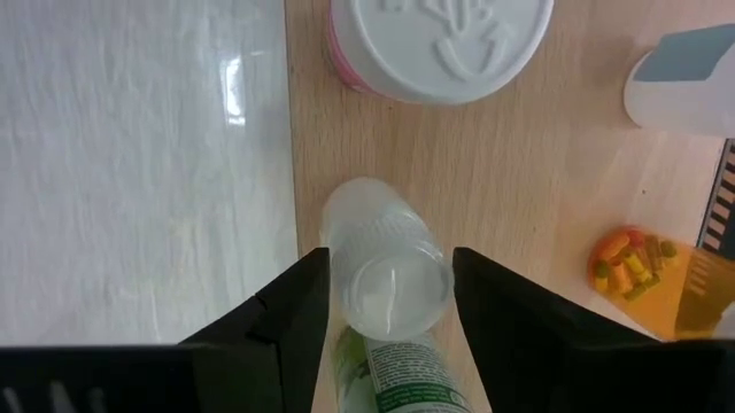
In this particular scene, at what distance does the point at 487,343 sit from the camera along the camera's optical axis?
3.51 inches

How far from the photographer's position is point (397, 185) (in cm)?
15.2

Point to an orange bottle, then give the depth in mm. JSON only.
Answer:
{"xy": [637, 264], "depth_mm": 162}

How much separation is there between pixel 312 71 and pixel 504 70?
0.08 meters

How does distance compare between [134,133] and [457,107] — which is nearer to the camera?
[457,107]

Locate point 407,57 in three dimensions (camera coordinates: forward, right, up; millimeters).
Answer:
(65, 7, 26)

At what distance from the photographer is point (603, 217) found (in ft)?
0.56

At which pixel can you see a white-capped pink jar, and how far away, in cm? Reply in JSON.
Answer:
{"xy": [442, 41], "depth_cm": 6.5}

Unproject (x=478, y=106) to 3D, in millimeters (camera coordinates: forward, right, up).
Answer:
(148, 45, 39)

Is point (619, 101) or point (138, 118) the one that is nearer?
point (619, 101)

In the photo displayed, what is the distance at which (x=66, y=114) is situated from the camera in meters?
0.26

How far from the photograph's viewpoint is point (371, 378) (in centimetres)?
13.4

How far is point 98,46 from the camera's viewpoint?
0.812ft

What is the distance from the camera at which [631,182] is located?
16.9 centimetres

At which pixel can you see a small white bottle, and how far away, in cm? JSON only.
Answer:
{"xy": [385, 270], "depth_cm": 9.7}

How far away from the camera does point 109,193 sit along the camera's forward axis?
0.27 meters

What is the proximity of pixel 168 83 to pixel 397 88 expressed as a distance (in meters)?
0.25

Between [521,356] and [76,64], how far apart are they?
1.020 ft

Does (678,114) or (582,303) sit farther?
(582,303)

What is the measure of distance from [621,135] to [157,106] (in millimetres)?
281
